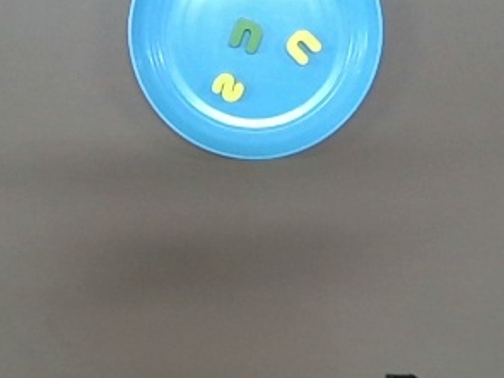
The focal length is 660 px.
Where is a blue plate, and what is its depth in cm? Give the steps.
Pixel: (255, 19)
Edge pixels: (128, 30), (381, 30)
Apparent size = 381 - 128 = 253 px
Actual size: about 19.7 cm
Depth = focal length * actual size / apparent size = 660 * 19.7 / 253 = 51.4 cm
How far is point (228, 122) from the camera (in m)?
0.540
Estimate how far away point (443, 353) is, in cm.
59.4
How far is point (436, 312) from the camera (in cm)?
58.7
